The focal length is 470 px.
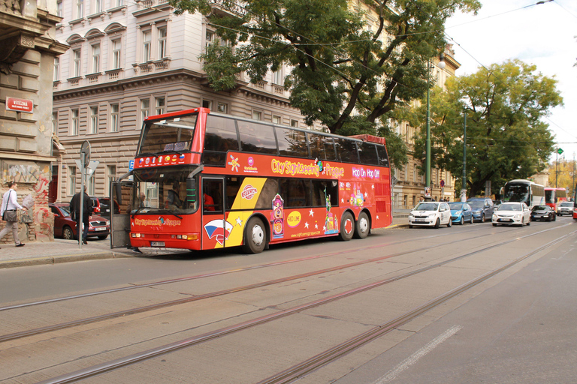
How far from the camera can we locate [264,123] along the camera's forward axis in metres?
14.0

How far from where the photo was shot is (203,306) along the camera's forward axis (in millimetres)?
6586

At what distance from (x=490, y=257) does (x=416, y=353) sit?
8766 mm

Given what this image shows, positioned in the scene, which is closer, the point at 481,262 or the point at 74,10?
the point at 481,262

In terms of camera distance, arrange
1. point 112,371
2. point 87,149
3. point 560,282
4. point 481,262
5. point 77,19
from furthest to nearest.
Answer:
point 77,19
point 87,149
point 481,262
point 560,282
point 112,371

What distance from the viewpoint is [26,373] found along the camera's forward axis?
4000mm

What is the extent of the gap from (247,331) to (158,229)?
23.7 feet

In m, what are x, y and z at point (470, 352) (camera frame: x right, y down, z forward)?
(1.83, 1.62, 4.70)

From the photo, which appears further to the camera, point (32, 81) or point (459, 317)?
point (32, 81)

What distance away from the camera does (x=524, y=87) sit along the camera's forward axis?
44.8 metres

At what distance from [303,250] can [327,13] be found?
43.7ft

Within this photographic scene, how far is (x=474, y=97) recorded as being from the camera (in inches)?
1806

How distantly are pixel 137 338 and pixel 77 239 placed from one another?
14.4 metres

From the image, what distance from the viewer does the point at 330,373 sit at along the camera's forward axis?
4.16 meters

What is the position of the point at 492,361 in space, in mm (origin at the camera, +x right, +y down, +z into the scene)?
(1932, 1612, 4441)

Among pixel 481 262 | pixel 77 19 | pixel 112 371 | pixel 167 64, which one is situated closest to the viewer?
pixel 112 371

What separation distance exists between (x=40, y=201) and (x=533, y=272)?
14.1 metres

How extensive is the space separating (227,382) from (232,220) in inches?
353

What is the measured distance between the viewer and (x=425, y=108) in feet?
142

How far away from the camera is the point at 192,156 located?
38.1 feet

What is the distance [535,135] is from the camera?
4394 cm

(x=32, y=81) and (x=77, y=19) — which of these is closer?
(x=32, y=81)

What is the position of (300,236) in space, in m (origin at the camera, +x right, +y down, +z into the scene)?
(0.41, 1.46, 15.36)
